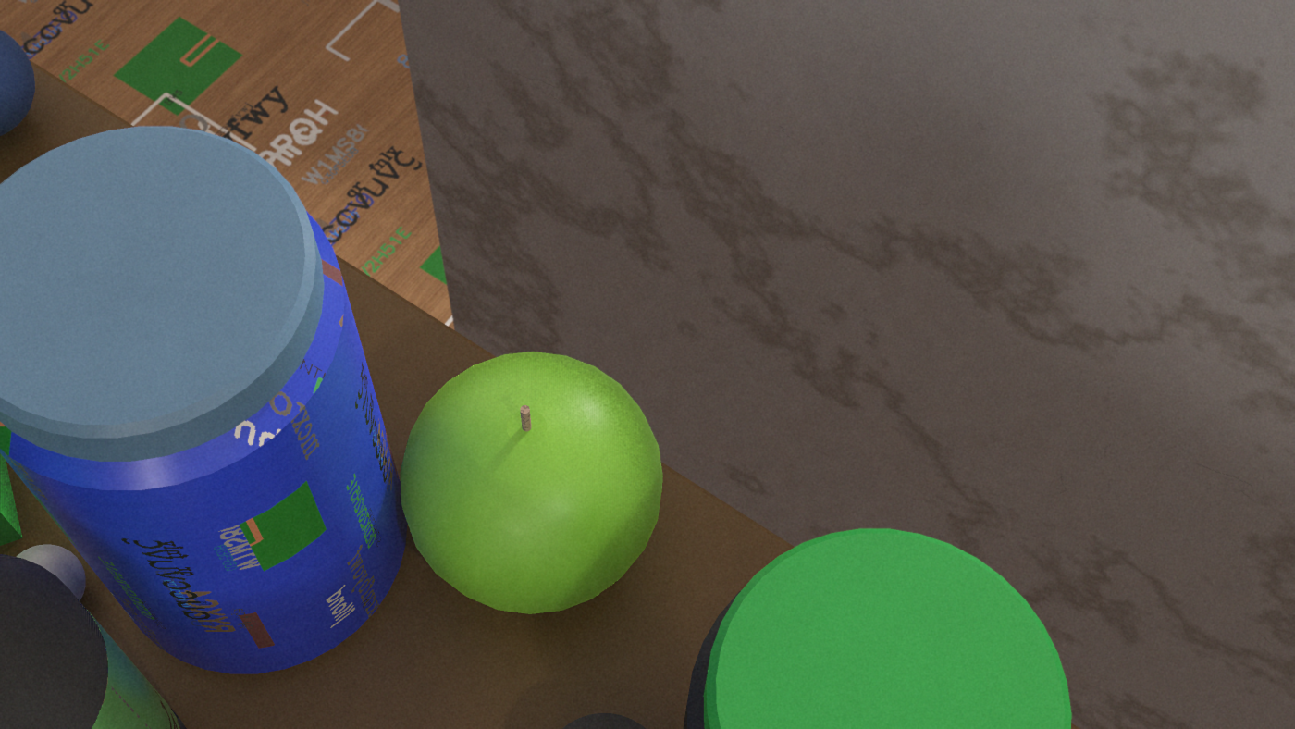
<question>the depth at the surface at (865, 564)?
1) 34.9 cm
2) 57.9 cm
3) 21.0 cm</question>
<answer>1</answer>
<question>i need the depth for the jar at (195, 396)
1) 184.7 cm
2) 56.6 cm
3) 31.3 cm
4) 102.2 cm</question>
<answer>3</answer>
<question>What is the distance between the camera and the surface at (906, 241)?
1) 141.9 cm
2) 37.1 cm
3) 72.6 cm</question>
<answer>3</answer>
